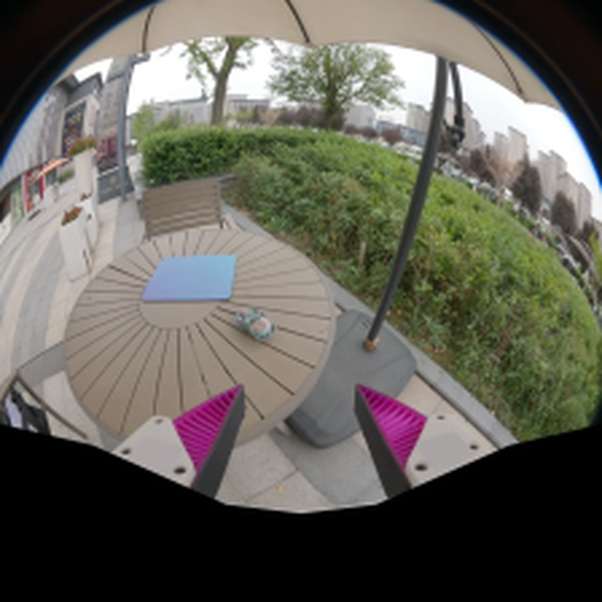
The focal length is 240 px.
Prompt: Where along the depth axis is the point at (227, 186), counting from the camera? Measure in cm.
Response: about 322.3 cm

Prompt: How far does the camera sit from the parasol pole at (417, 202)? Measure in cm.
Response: about 71.6 cm

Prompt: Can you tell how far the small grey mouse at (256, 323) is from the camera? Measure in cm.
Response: about 49.5 cm

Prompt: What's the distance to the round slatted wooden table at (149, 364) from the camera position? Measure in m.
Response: about 0.402 m

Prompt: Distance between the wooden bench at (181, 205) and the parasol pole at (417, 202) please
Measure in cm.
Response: about 121.0 cm

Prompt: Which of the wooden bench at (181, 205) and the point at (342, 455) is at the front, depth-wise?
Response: the point at (342, 455)

